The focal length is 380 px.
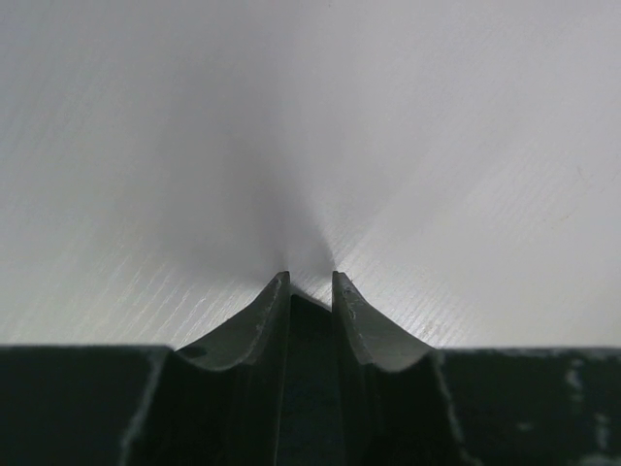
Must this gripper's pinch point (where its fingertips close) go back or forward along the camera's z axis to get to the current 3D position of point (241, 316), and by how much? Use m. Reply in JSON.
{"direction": "back", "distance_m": 0.049}

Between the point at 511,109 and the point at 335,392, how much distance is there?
141 millimetres

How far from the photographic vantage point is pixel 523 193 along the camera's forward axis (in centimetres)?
16.2

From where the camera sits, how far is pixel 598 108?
15.6 centimetres

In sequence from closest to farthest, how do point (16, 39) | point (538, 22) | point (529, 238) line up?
1. point (16, 39)
2. point (538, 22)
3. point (529, 238)

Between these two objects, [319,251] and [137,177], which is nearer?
[137,177]

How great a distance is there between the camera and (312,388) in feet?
0.567

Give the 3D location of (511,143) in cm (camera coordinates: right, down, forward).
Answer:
(7.7, -3.5, 15.3)

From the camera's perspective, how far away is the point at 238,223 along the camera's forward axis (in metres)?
0.143

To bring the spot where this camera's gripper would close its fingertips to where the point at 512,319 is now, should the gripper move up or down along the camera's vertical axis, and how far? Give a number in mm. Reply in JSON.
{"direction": "down", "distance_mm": 24}

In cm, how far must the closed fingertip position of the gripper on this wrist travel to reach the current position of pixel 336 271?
1.1

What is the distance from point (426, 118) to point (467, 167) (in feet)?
0.087

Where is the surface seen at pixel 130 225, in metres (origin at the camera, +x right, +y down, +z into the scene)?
(-0.067, -0.002, 0.136)

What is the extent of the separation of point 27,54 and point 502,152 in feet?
0.548

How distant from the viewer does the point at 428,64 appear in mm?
137

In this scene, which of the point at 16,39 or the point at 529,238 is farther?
the point at 529,238

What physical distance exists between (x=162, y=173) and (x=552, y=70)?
149mm

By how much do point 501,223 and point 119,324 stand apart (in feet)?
0.525

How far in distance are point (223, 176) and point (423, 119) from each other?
0.076 metres

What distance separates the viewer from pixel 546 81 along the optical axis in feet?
0.485

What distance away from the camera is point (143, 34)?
4.67 inches

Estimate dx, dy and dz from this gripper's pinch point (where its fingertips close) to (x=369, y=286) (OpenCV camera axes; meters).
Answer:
(0.023, 0.005, 0.012)

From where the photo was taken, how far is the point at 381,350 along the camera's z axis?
3.03 inches

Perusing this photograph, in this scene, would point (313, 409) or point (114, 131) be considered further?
point (313, 409)

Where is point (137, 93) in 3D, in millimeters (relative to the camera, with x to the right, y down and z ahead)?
(-58, -44, 123)

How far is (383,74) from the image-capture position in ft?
0.444

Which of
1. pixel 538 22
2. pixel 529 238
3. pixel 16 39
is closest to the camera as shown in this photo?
pixel 16 39
